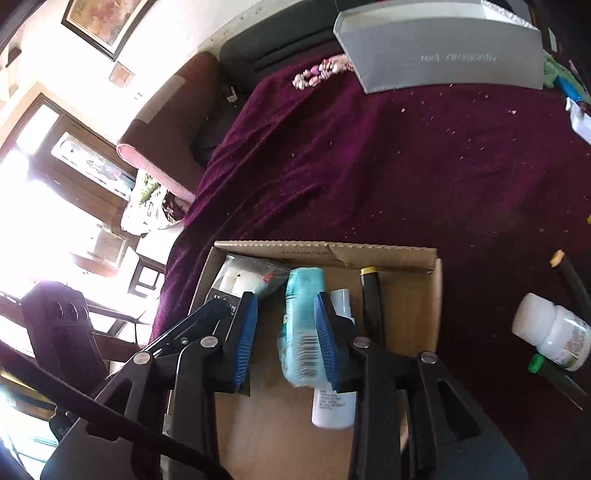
Prompt: Tell me the distance from the viewpoint to the spot at [150, 356]. In cm, please. Use a full sentence.
Response: The estimated depth of the spot at [150, 356] from the camera is 6.6 cm.

Prompt: Estimate depth: the spot at [432, 162]. In cm, please. Use a full sentence.
Response: The range from the camera to the spot at [432, 162] is 16.0 cm.

Prompt: Please report the distance between the lens and the spot at [410, 110]. In cm, please. Use a full sentence.
Response: From the viewpoint of this photo, the spot at [410, 110] is 19.0 cm away.

Prompt: Seen from the camera, which is farther off, the spot at [217, 215] or the spot at [166, 71]? Use a full sentence.
Response: Ranking the spot at [217, 215] and the spot at [166, 71] by depth, the farther comes out as the spot at [166, 71].

Prompt: From the camera, how far is the spot at [296, 342] (cm)? Use a full sentence.
Response: From the viewpoint of this photo, the spot at [296, 342] is 12.5 cm away.

Prompt: Tell me the distance from the viewpoint to the spot at [306, 398]. In cm, please. Use a full sentence.
Response: The spot at [306, 398] is at a depth of 14.1 cm.

Prompt: Distance from the spot at [150, 356] to the spot at [432, 162] (cm)? Use a full sentence.
Response: The distance separating the spot at [432, 162] and the spot at [150, 356] is roughly 23.2 cm.

Prompt: Please compute the straight-line distance between the spot at [296, 342] and the spot at [217, 215]. In cm, please. Use a full sentence.
Response: distance from the spot at [296, 342] to the spot at [217, 215] is roughly 20.7 cm

